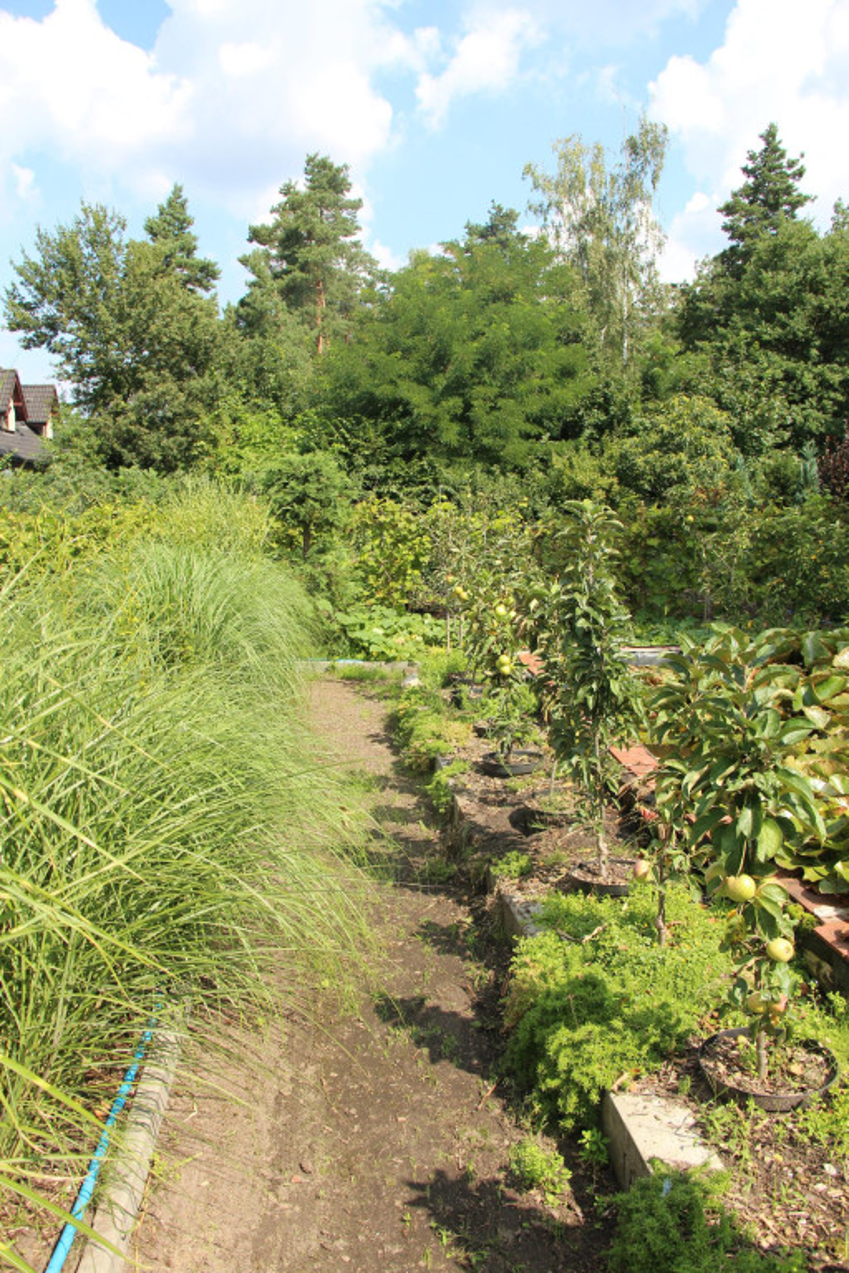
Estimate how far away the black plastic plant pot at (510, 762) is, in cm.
510.0
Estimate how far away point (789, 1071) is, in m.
2.238
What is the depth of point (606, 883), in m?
3.402
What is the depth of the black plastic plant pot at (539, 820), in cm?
416.8
